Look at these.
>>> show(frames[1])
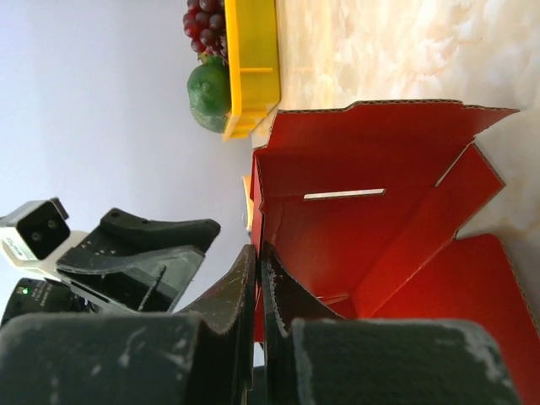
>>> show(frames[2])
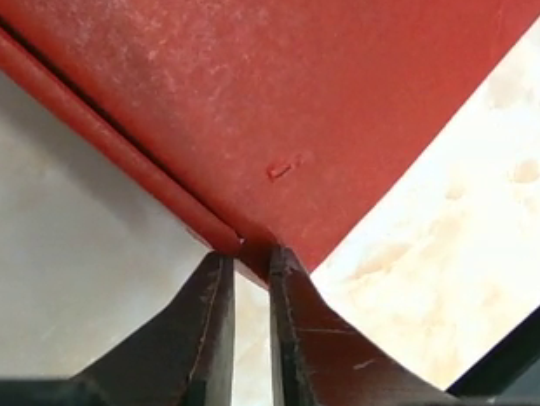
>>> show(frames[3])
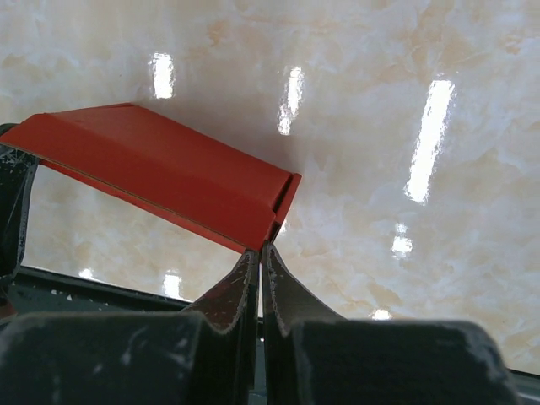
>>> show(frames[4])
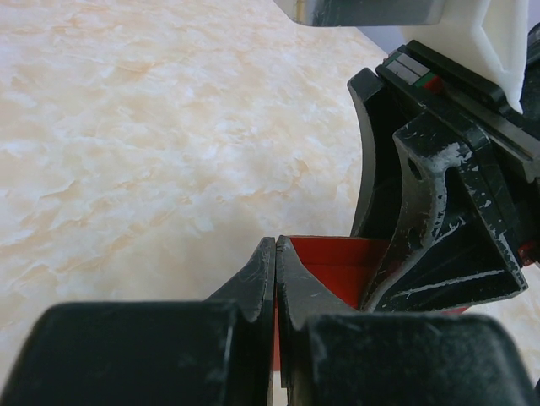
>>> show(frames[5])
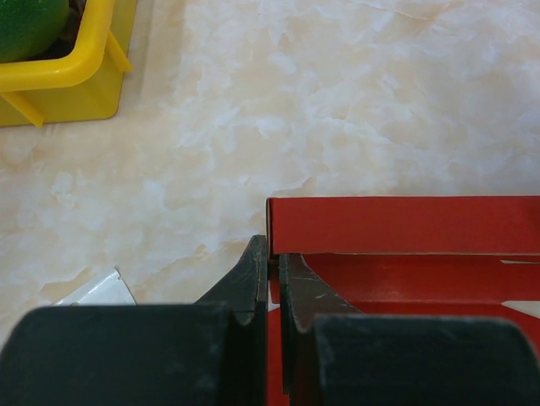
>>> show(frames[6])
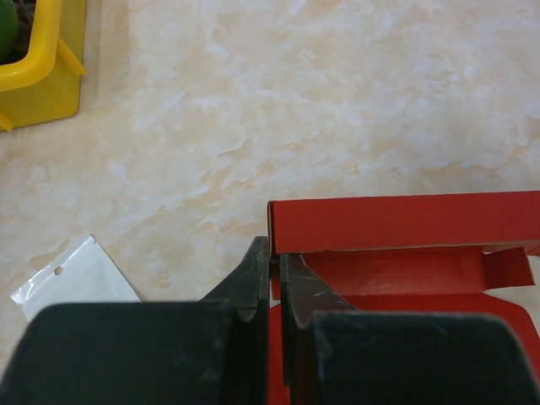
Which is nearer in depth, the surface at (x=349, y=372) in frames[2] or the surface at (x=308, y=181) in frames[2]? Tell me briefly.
The surface at (x=349, y=372) in frames[2], I think.
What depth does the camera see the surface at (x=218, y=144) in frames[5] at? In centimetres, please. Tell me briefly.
Maybe 23.9 centimetres.
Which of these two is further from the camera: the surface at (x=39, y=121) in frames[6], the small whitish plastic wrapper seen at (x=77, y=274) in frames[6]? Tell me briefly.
Farther: the surface at (x=39, y=121) in frames[6]
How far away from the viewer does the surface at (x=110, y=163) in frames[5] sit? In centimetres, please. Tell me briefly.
23.9 centimetres, roughly.
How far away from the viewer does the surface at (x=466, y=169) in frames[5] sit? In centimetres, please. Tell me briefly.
About 21.7 centimetres from the camera.
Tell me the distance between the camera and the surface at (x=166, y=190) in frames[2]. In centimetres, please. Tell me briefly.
Roughly 12.8 centimetres.
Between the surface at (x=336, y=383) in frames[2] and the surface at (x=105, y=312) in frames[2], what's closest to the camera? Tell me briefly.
The closer one is the surface at (x=336, y=383) in frames[2].
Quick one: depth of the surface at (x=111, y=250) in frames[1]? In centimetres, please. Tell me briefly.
I'd estimate 28.6 centimetres.
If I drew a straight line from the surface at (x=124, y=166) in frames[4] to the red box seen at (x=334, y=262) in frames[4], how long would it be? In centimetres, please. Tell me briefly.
Somewhere around 19.4 centimetres.
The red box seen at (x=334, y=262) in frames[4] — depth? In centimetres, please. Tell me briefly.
It's about 16.4 centimetres away.
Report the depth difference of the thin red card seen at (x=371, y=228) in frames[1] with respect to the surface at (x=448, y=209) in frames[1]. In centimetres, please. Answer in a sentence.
The thin red card seen at (x=371, y=228) in frames[1] is 3.0 centimetres farther back.
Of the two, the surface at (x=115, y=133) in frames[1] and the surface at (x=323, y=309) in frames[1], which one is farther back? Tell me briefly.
The surface at (x=115, y=133) in frames[1], by depth.
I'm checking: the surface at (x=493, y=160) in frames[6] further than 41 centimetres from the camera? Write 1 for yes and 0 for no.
0
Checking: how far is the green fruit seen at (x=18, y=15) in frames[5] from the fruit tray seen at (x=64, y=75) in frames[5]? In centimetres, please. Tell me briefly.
Approximately 3.2 centimetres.
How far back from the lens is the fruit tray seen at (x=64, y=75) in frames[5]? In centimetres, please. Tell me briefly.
It's roughly 19.5 centimetres from the lens.
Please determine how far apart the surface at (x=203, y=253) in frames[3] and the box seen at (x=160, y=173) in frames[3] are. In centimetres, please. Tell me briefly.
Straight line: 12.6 centimetres.
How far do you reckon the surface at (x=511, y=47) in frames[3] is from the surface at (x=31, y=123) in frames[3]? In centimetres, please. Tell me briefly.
My estimate is 24.7 centimetres.
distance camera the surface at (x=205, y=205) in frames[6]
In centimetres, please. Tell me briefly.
It's about 23.1 centimetres away.
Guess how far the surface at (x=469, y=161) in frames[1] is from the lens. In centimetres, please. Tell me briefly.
About 11.8 centimetres.
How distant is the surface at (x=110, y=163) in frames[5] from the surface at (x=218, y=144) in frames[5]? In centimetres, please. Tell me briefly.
Roughly 7.6 centimetres.
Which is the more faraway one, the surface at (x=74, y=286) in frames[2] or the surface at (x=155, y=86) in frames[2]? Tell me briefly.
The surface at (x=74, y=286) in frames[2] is further.
